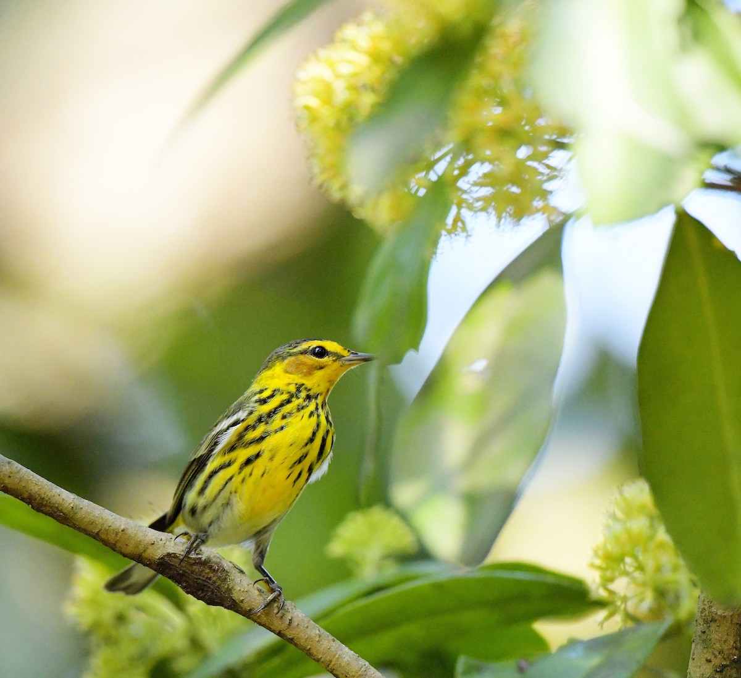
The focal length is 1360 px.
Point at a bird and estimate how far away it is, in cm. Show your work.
Pixel: (256, 459)
Opposite edges: (136, 593), (336, 343)
Size in the image = √((336 − 136)² + (593 − 343)²) = 320 px
Real size ≈ 11.0 cm
Distance from the camera = focal length × real size / size in the image = 1360 × 11.0 / 320 = 46.8 cm
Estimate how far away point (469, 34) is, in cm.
33.7
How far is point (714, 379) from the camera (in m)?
0.356
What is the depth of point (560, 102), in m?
0.284
